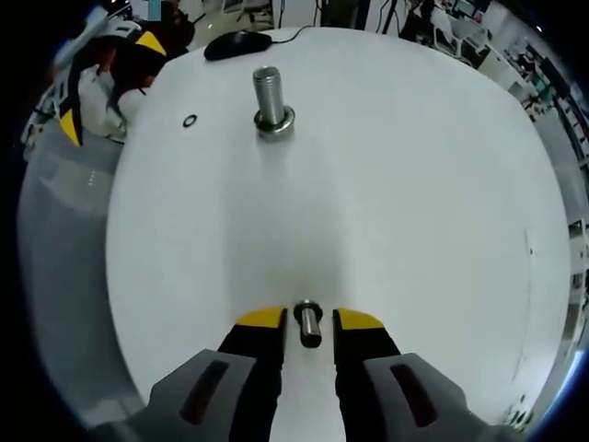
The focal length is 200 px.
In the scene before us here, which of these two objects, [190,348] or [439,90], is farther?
[439,90]

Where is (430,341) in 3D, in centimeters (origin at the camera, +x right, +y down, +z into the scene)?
(11.6, 10.5, 12.5)

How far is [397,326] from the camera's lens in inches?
5.13

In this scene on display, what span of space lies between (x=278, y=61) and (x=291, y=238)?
0.796ft

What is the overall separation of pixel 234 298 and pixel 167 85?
13.41 inches

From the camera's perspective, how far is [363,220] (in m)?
0.149

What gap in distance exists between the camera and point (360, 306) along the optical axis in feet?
0.443

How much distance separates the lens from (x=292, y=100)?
17.7 cm

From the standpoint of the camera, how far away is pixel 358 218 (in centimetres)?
15.0

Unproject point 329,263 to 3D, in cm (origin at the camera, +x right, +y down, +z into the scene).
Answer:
(2.1, 2.9, 14.2)

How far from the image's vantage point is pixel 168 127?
0.575 ft

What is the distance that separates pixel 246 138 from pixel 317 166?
0.074m

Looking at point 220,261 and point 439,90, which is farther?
point 439,90

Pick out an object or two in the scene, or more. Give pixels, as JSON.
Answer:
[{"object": "upright small bolt", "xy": [306, 325]}]

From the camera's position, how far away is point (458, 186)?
0.515 feet

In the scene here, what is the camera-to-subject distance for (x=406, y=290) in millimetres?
137

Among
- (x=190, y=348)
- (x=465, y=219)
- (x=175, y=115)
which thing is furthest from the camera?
(x=175, y=115)

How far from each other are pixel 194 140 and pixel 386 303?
0.235 m
